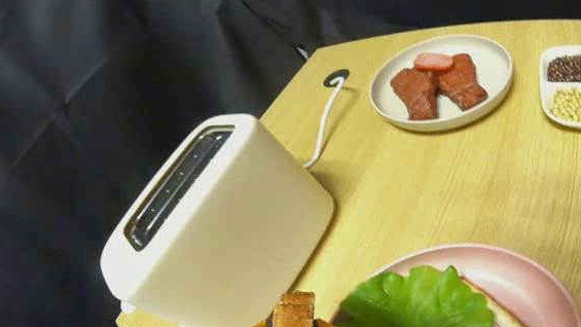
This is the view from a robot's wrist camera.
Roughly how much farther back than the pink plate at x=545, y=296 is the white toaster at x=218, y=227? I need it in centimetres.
10.4 cm
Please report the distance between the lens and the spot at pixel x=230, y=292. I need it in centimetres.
28.0 cm
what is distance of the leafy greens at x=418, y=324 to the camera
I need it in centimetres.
21.2 cm
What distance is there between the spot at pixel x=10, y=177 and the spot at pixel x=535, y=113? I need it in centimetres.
103.1 cm
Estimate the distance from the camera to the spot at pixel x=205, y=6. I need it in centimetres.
90.1 cm
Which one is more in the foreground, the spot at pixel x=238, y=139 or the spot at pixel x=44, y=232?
the spot at pixel x=238, y=139
